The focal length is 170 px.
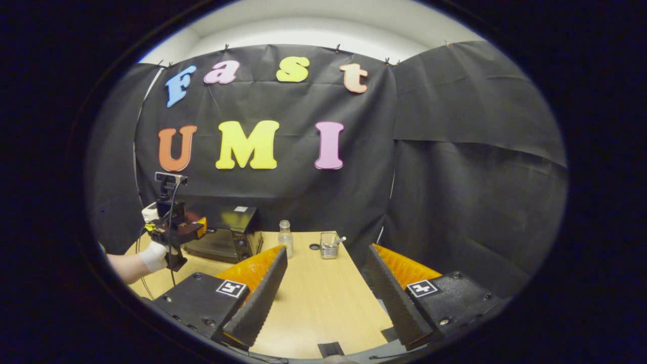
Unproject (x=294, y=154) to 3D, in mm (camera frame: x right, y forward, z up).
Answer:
(-168, 870, 199)

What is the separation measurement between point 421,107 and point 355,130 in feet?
1.44

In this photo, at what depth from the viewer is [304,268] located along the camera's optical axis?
0.56m

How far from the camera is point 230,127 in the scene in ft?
2.46

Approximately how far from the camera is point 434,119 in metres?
0.62

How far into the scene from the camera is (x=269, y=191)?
876 millimetres

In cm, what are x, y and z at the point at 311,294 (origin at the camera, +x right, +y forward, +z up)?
(-4.3, 41.7, -40.0)

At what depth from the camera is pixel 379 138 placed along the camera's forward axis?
95.1 centimetres

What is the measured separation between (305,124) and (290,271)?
0.83m

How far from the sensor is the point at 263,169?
84.8 centimetres

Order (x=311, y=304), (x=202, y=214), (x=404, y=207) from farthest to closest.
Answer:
(x=404, y=207) → (x=202, y=214) → (x=311, y=304)

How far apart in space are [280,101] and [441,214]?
109.8 cm

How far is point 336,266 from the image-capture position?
22.78 inches

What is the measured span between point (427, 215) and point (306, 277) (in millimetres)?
680

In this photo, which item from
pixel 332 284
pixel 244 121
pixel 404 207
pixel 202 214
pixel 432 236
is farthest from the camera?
pixel 404 207

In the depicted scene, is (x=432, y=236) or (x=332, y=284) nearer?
(x=332, y=284)

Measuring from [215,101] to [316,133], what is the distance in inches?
26.79

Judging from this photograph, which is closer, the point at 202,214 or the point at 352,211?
the point at 202,214

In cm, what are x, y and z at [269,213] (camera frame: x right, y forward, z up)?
(-32.6, 89.9, -18.2)

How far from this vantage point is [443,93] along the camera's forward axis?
515 millimetres

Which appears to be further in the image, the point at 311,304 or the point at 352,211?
the point at 352,211

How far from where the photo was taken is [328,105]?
33.49 inches

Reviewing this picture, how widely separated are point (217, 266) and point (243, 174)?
1.864ft
